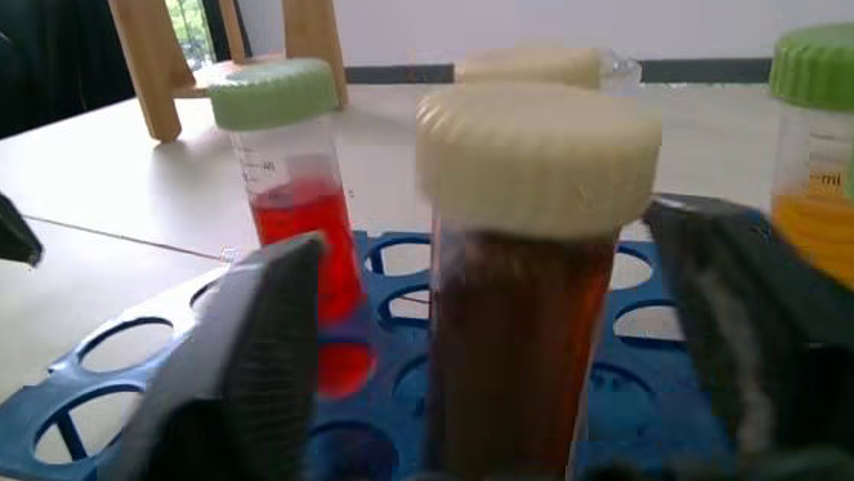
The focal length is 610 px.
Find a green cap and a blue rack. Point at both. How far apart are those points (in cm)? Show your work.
Green cap: pixel (278, 92), depth ~ 15.7 cm
Blue rack: pixel (639, 427), depth ~ 12.5 cm
Difference in the image plane ~ 11.1 cm
Depth difference = 15.7 - 12.5 = 3.2 cm
Straight-line distance = sqrt(difference in the image plane**2 + depth difference**2) = sqrt(11.1**2 + 3.2**2) = 11.6 cm
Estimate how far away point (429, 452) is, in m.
0.109
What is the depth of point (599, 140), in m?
0.076
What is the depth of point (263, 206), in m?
0.177
